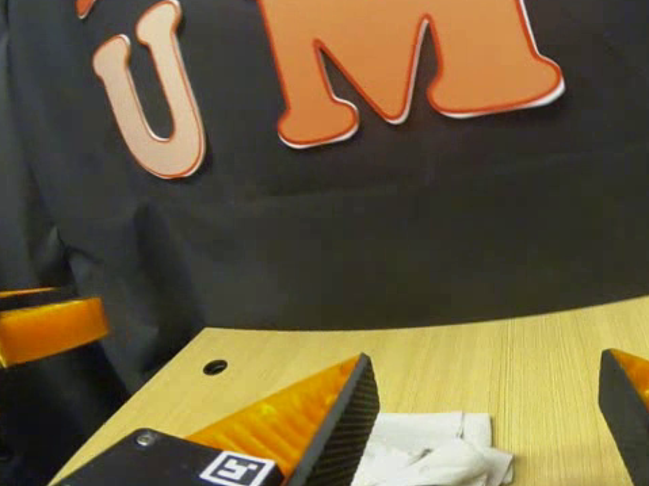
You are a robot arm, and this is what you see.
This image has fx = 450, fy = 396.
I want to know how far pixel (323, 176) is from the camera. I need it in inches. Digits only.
24.5
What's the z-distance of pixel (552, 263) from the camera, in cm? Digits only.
55.8
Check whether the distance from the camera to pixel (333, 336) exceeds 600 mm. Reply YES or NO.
YES
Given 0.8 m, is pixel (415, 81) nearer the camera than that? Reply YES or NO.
YES
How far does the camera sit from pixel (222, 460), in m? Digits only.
0.085
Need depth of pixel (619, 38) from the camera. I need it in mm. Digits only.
345
